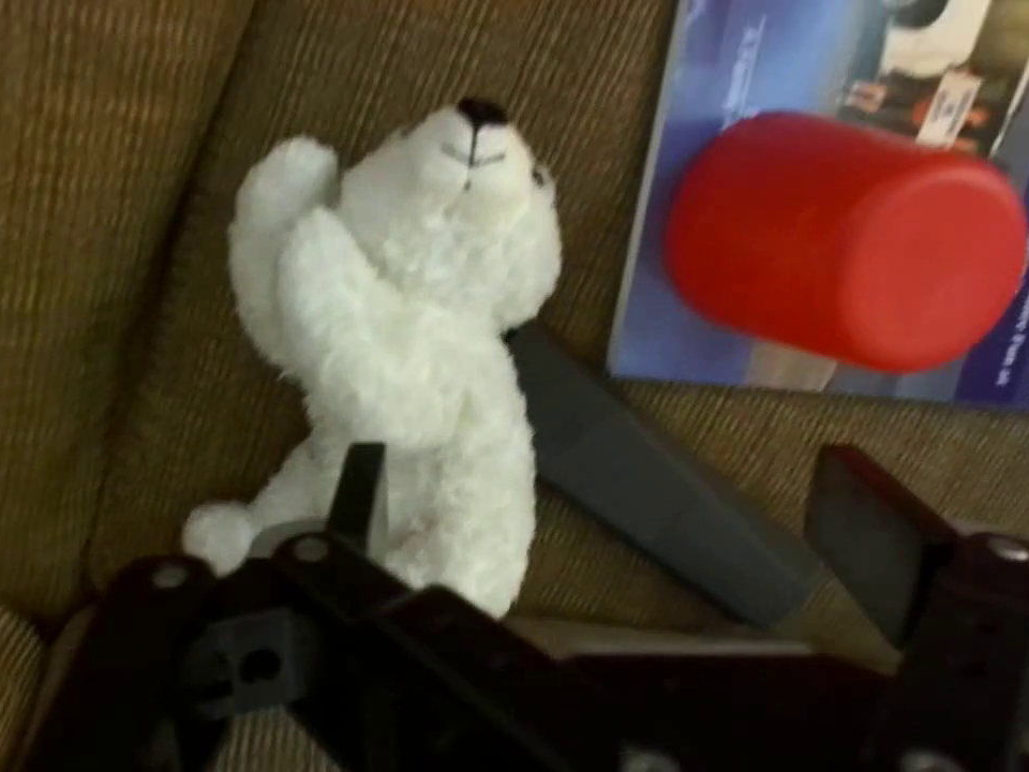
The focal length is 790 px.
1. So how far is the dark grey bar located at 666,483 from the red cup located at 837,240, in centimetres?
12.1 centimetres.
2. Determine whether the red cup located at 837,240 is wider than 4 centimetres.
Yep.
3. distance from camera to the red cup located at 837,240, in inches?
7.9 inches.
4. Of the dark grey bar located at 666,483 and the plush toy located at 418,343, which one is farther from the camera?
The dark grey bar.
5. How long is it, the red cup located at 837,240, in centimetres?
10.2 centimetres.
